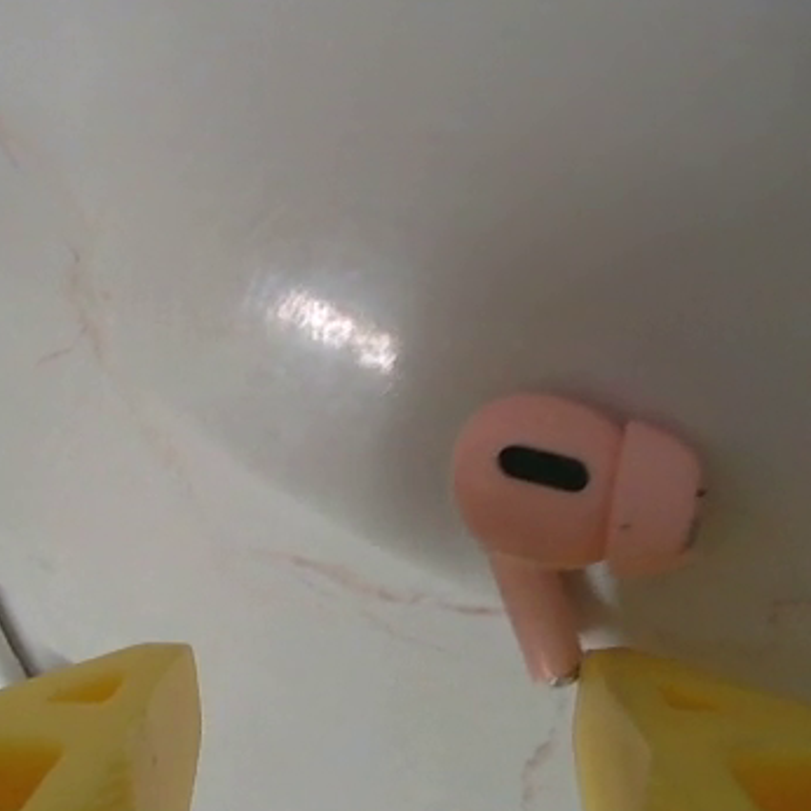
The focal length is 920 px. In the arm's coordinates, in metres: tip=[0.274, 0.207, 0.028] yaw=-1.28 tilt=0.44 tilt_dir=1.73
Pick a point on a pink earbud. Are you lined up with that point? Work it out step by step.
Pink earbud: pixel (573, 488)
Spot straight below the gripper: (438, 610)
Offset right in the picture ≈ 0.016 m
Offset up in the picture ≈ 0.025 m
Picture right, in the arm's axes = (cos(yaw), sin(yaw)) = (cos(-1.28), sin(-1.28)) = (0.287, -0.958)
Picture up, in the arm's axes = (-sin(yaw), cos(yaw)) = (0.958, 0.287)
Move = offset right × picture right + offset up × picture up = 0.016 × (0.287, -0.958) + 0.025 × (0.958, 0.287) = (0.029, -0.008) m
Goal = tip + move = (0.274, 0.207) + (0.029, -0.008) = (0.303, 0.199) m
Distance to move = √(0.029² + (-0.008)²) = 0.030 m
Lined up (within 0.02 m)? 0.030 ≥ 0.02, so no
